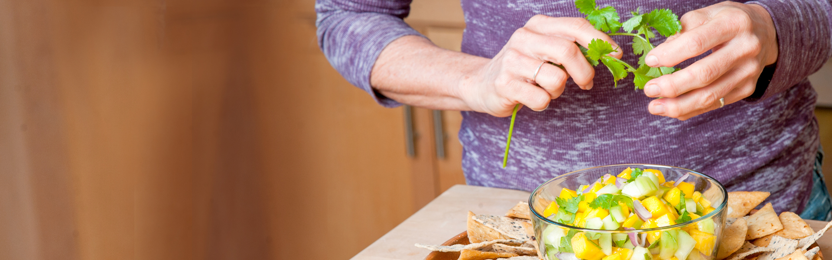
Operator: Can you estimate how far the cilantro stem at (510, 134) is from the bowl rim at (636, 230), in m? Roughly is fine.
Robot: 0.24 m or so.
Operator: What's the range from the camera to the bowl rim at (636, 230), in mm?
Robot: About 611 mm from the camera.
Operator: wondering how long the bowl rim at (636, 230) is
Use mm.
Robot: I'd guess 162 mm.
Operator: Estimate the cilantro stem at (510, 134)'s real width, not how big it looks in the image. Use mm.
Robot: That'd be about 3 mm.
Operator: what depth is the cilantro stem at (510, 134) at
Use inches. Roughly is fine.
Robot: The camera is 32 in from the cilantro stem at (510, 134).
